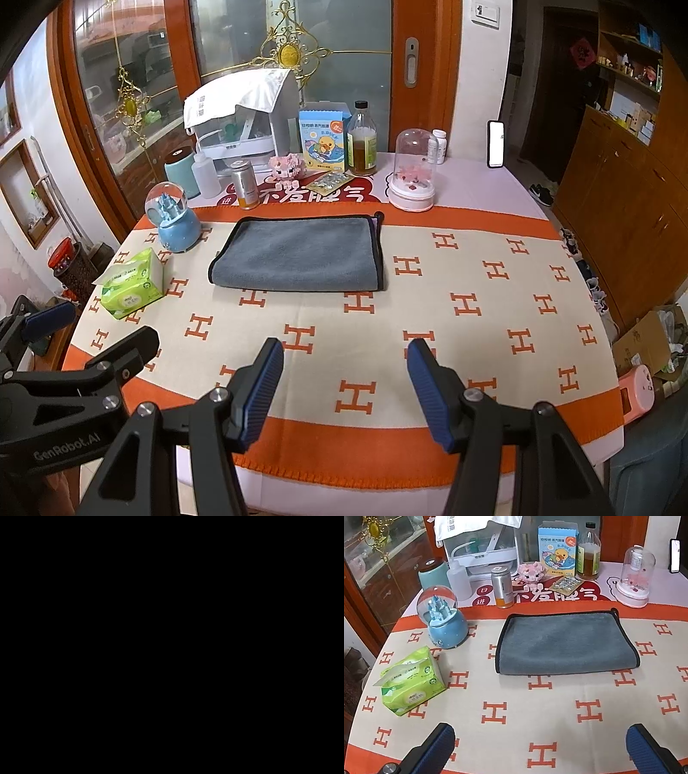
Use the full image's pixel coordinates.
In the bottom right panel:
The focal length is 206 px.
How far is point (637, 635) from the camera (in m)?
0.47
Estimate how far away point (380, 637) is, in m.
1.09
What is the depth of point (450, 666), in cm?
43.8
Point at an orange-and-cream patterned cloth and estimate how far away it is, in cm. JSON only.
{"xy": [559, 715], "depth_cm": 35.8}
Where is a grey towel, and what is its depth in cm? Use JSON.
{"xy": [566, 643], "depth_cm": 44.1}
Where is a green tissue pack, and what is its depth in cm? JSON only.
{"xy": [411, 681], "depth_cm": 34.4}
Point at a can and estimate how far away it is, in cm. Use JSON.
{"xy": [502, 592], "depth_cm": 51.1}
